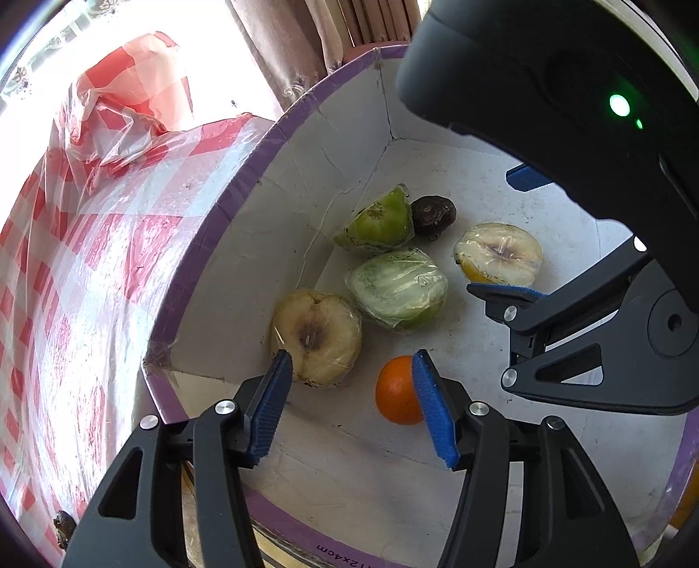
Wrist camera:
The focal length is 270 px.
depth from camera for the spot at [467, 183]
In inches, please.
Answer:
About 8.7 inches.
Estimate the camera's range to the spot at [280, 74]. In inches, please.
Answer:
That's 27.5 inches.
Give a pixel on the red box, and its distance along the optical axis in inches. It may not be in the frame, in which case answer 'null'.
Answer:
null
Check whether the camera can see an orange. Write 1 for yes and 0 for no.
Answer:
1
